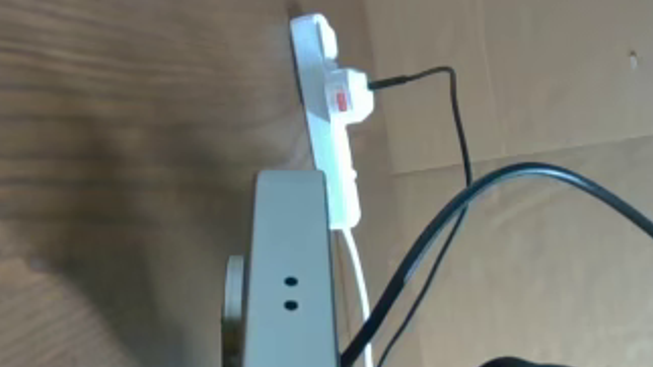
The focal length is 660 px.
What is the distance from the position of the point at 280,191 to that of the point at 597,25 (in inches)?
38.71

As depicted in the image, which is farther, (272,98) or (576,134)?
(576,134)

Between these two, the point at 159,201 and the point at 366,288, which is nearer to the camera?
the point at 159,201

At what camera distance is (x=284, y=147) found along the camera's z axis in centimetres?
57.3

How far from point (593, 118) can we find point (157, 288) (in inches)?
33.06

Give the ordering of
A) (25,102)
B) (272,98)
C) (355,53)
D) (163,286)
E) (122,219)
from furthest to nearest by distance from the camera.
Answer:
(355,53) → (272,98) → (163,286) → (122,219) → (25,102)

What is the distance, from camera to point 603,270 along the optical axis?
1.020 metres

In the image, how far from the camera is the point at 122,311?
0.301 m

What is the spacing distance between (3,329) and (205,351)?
0.528 ft

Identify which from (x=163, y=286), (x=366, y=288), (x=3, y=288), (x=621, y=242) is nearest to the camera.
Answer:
(x=3, y=288)

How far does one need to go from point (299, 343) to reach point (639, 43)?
101.6cm

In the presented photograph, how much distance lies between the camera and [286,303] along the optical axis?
3.76 inches

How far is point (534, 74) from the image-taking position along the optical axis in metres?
1.019

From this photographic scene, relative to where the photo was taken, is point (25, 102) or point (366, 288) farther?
point (366, 288)

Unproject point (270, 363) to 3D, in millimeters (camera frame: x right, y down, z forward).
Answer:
(-7, 24, 86)

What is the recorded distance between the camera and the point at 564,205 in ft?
3.361

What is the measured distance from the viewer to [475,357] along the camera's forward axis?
1.091m

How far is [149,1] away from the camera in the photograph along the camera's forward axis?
0.372 m

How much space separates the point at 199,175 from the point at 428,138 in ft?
2.370

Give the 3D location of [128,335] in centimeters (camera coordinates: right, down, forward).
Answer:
(-9.3, 7.2, 30.3)

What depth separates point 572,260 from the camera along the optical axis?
103.0 centimetres

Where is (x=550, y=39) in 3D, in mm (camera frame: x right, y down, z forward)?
(331, -213, 1005)

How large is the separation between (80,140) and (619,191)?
0.903 m
